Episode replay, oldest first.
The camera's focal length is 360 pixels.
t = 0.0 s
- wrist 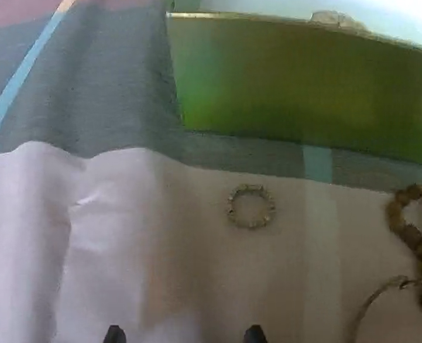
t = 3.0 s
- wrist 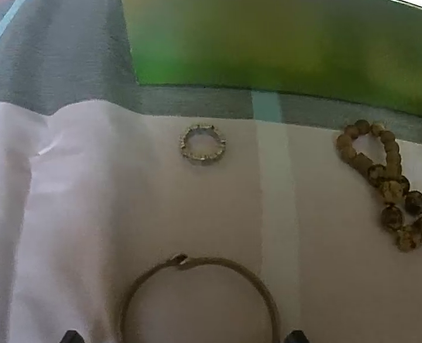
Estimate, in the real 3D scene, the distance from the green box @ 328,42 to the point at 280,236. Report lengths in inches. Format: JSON {"result_in": 3.9}
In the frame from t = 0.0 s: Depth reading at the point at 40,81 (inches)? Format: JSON {"result_in": 8.7}
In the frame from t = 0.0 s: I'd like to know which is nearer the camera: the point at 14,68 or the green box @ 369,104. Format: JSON {"result": "green box @ 369,104"}
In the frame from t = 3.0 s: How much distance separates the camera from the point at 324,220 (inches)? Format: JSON {"result_in": 6.0}
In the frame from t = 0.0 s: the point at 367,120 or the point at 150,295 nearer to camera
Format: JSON {"result": "point at 150,295"}
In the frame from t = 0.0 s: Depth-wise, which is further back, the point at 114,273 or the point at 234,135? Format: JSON {"result": "point at 234,135"}
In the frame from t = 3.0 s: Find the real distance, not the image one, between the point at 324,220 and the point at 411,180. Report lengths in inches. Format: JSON {"result_in": 2.4}
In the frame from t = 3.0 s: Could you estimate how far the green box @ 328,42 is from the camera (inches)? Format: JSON {"result_in": 6.5}
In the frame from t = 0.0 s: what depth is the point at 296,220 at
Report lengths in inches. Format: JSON {"result_in": 6.3}
